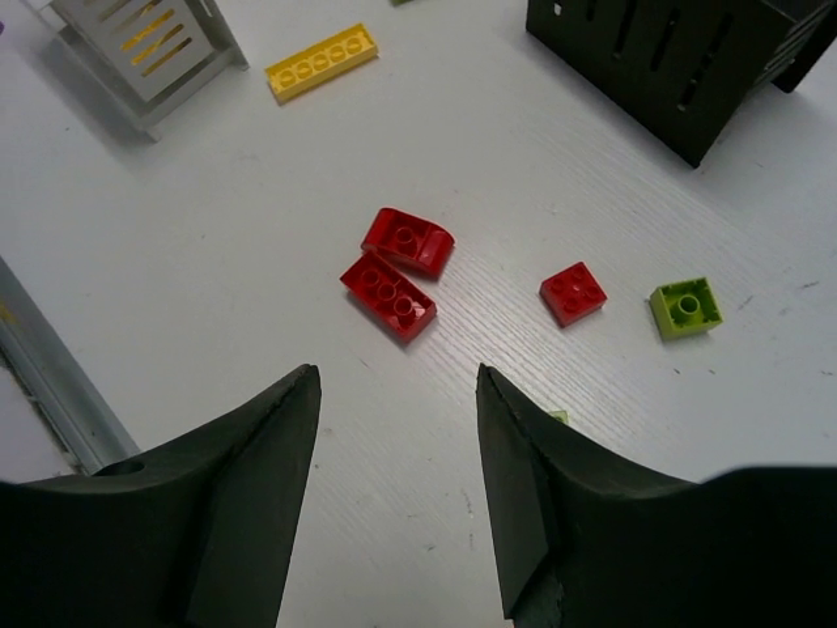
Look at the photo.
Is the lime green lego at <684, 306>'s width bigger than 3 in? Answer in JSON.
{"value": false}
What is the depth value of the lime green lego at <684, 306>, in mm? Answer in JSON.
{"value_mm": 339}
